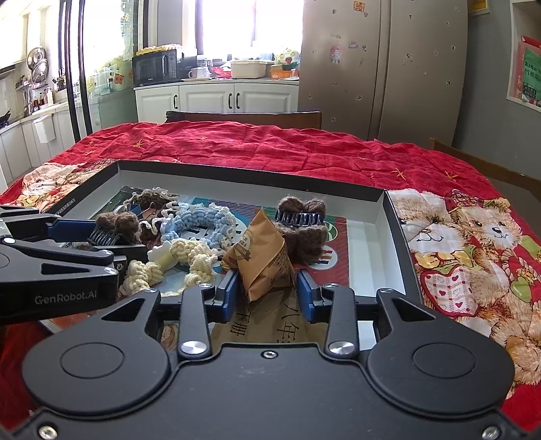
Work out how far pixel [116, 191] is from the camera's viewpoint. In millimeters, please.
Roughly 268 mm.
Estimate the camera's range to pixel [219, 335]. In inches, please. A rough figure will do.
It's 5 in away.
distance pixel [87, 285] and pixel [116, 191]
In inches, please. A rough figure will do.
roughly 9 in
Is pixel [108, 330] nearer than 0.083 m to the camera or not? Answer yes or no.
Yes
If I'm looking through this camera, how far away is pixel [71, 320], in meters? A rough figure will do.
Approximately 0.13 m.
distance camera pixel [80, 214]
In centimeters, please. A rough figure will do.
22 cm or so.
